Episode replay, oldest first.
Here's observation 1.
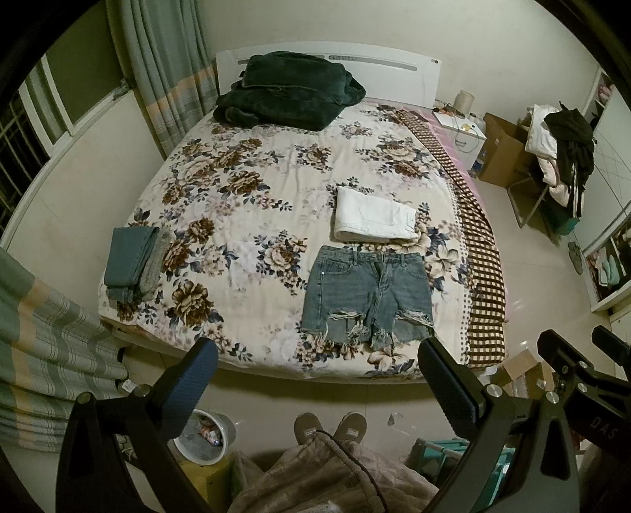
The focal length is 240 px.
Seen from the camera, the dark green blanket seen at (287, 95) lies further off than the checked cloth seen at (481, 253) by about 36.1 centimetres.
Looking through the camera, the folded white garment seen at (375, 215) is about 87.0 centimetres away.
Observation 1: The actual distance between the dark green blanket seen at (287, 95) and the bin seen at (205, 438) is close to 184.1 centimetres.
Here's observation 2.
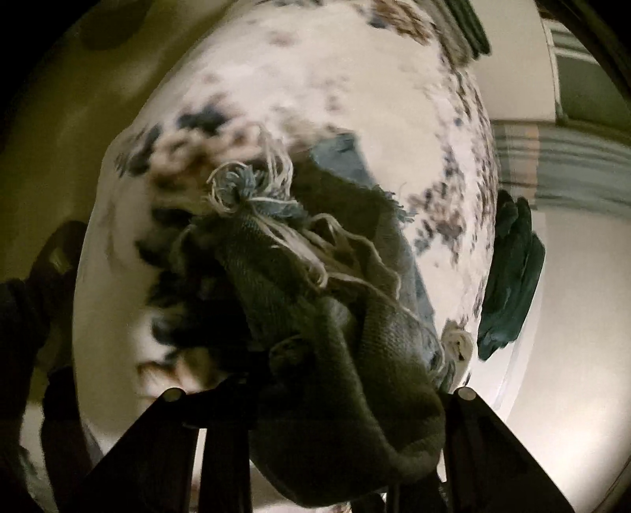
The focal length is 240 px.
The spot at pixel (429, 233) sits 26.1 centimetres from the camera.
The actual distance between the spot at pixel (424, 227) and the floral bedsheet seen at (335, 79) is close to 18.1 centimetres.
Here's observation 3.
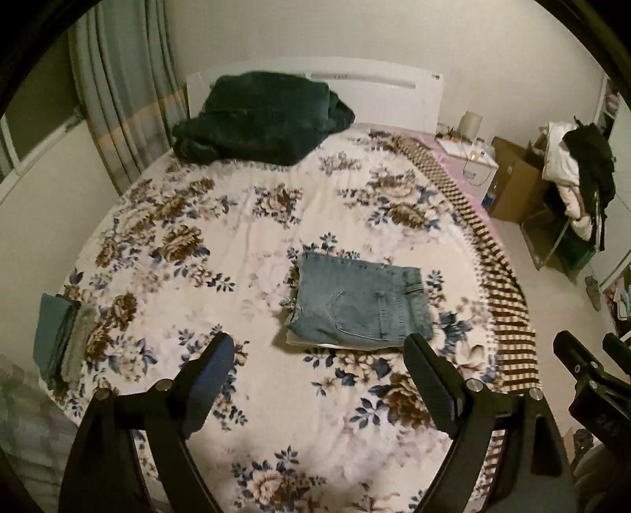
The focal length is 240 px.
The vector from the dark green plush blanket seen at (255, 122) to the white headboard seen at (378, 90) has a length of 86.8 centimetres.
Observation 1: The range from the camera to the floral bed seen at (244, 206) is 94.7 centimetres.
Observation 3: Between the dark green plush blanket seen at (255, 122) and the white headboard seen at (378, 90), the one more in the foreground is the dark green plush blanket.
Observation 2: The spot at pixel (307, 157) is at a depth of 15.1 centimetres.
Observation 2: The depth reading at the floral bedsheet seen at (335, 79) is 16.2 centimetres.
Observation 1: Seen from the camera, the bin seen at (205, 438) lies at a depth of 75.7 centimetres.
